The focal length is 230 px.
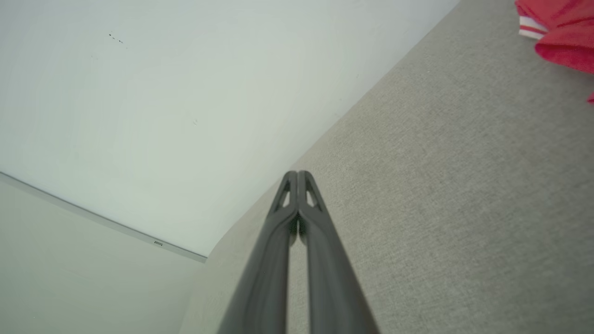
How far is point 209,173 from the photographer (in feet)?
2.589

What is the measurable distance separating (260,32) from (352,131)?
0.342 m

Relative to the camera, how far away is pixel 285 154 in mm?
722

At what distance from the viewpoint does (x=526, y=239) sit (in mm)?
131

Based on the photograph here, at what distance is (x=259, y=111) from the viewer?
0.638 metres

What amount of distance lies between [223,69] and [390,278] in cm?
57.7

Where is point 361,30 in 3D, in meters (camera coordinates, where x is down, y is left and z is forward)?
(-0.298, -0.151, 0.506)

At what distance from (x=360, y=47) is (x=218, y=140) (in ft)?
1.557

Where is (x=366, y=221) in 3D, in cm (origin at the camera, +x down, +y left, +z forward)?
(6.2, -7.5, 23.6)

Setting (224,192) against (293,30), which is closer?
(293,30)

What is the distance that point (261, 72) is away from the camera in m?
0.575

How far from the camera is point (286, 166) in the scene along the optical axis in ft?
2.455

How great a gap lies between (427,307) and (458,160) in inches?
4.72

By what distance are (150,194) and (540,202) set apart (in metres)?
1.043

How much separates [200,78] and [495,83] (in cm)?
60.2

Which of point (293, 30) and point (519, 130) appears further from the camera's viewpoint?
point (293, 30)

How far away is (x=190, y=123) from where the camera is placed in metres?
0.678

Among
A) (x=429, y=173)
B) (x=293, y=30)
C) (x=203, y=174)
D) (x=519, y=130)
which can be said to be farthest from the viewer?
(x=203, y=174)

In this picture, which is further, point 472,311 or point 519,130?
point 519,130

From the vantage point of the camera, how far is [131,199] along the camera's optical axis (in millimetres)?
909

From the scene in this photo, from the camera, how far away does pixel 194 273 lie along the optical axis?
1088 mm

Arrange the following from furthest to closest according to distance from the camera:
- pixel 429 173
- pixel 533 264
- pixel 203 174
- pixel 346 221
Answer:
pixel 203 174 > pixel 346 221 > pixel 429 173 > pixel 533 264

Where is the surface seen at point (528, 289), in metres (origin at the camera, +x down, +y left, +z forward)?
(0.073, -0.134, 0.120)
